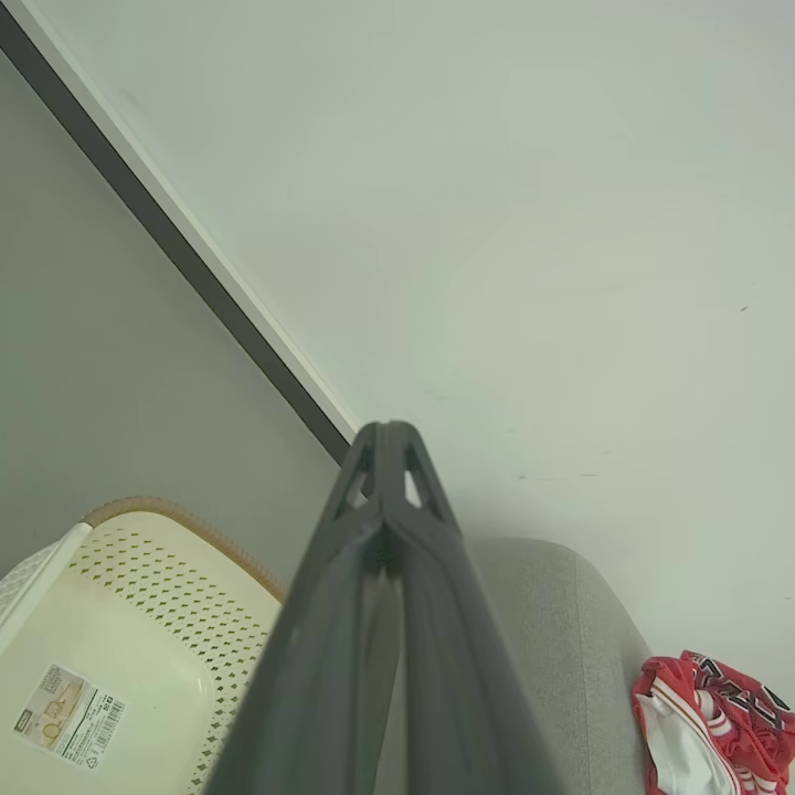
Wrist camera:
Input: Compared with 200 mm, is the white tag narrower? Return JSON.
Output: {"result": true}
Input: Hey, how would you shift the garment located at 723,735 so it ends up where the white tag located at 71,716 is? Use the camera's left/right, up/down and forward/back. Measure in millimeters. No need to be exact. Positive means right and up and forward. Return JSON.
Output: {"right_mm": -629, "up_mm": 80, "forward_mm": -102}
